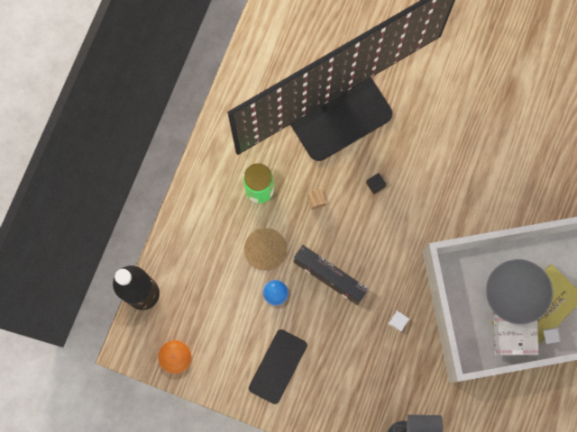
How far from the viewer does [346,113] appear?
251.0 cm

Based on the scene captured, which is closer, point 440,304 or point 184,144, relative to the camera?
point 440,304

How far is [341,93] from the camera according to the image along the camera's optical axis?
7.780ft

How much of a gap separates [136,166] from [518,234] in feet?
4.567

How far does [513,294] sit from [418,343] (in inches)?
9.35

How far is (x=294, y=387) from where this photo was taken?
2.407 m

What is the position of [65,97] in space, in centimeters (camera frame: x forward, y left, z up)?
(241.9, 49.6, 26.4)

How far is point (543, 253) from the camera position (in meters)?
2.458

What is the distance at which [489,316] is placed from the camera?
2432 mm

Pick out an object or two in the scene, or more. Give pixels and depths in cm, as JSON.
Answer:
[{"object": "box", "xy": [330, 274], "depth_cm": 237.1}, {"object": "monitor", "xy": [334, 83], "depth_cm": 226.0}]

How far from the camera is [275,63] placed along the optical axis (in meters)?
2.543

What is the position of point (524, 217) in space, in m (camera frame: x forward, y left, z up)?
(2.476, -0.537, -0.003)

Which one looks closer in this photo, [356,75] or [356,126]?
[356,75]

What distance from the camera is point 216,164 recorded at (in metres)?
2.499

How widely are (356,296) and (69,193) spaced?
821 mm

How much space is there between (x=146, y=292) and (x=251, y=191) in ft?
1.048

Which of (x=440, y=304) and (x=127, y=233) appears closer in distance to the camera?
(x=440, y=304)

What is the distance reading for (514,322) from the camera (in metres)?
2.337
